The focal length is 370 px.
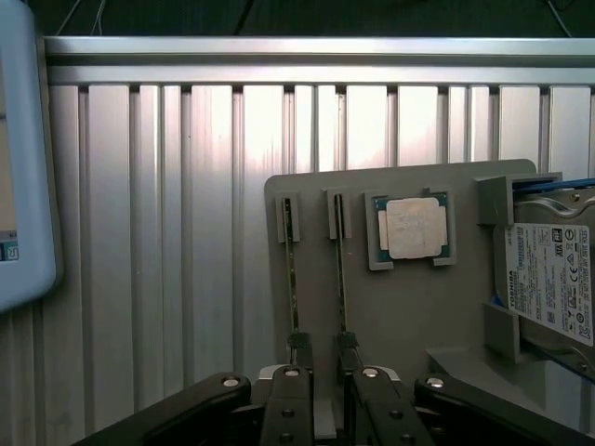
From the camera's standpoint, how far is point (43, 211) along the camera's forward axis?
0.828ft

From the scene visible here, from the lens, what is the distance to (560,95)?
0.925 ft

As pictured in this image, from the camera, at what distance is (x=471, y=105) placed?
28.3cm

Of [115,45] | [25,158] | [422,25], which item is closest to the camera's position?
[25,158]

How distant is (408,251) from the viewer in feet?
0.865

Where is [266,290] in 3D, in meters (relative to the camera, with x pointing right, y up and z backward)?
(-0.023, -0.048, -0.283)

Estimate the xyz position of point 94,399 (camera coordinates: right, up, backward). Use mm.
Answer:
(-160, -136, -286)

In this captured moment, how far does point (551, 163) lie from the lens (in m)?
0.283

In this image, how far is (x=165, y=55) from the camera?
28.1cm

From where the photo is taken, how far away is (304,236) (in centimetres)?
27.7

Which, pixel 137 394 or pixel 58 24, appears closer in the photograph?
pixel 137 394

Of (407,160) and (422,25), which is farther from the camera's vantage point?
(422,25)

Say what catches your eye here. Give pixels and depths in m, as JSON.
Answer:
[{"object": "hard drive", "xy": [551, 283], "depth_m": 0.209}, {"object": "silver processor chip", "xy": [414, 228], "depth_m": 0.263}, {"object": "ram", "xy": [291, 274], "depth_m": 0.272}]

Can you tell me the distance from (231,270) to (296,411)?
0.675 ft

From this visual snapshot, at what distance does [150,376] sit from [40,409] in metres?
0.092

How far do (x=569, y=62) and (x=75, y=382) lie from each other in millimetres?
463

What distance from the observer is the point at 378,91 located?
0.283 metres

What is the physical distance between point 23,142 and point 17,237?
6.6cm
